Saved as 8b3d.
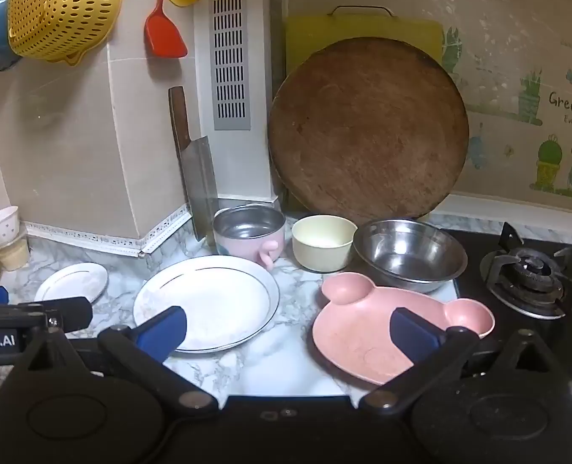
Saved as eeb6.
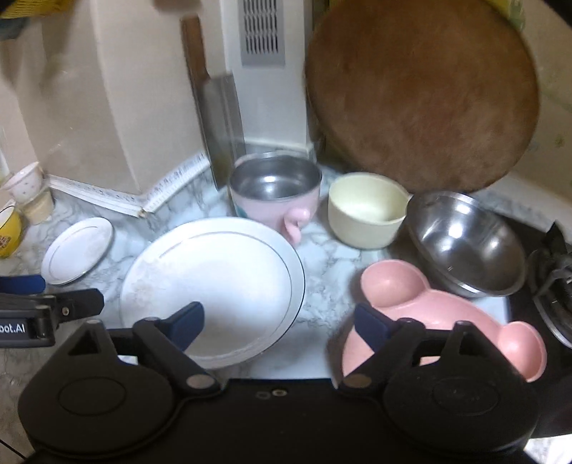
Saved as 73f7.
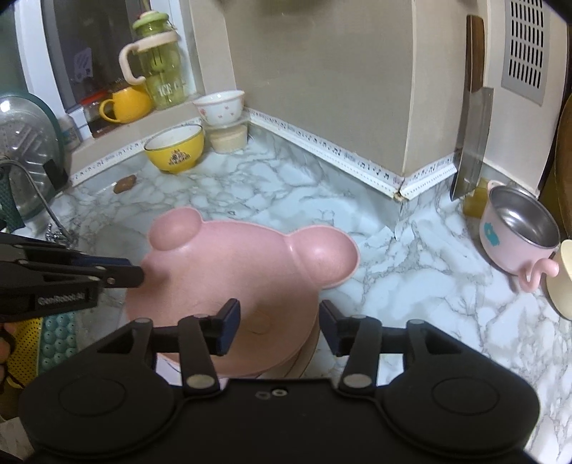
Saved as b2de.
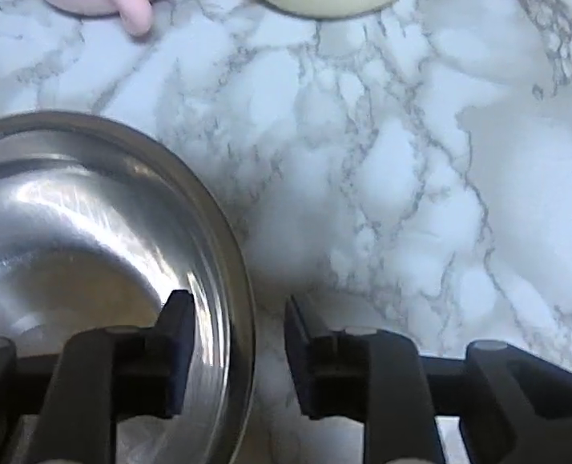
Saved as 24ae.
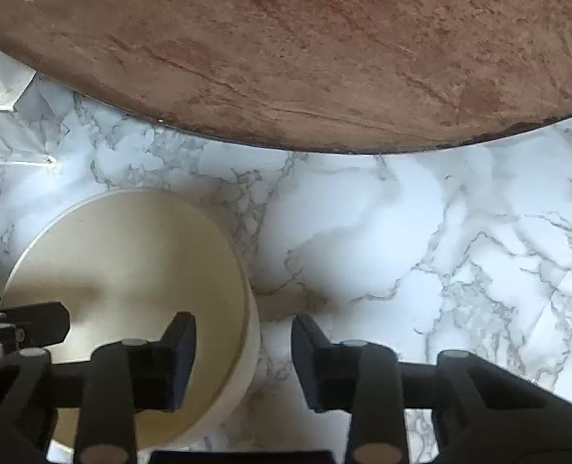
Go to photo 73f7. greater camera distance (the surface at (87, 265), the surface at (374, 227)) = surface at (374, 227)
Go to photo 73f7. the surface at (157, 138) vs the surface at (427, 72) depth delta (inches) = 12
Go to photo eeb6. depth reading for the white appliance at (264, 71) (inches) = 15
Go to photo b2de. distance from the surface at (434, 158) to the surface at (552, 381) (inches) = 7
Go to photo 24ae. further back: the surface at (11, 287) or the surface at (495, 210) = surface at (495, 210)
